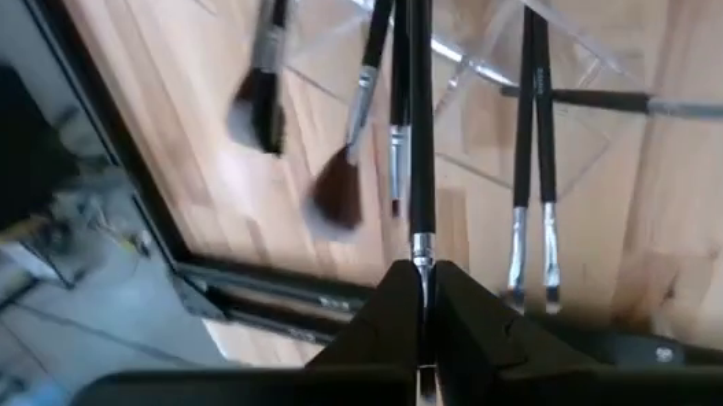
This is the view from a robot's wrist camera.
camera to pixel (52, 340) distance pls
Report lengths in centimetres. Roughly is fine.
376 centimetres
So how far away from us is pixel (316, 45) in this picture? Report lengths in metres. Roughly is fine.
0.27 metres
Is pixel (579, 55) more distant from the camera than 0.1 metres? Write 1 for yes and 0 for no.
1
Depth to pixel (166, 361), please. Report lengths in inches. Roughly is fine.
118 inches
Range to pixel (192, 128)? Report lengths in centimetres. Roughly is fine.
36 centimetres
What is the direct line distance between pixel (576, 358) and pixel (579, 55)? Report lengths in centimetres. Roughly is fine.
19 centimetres
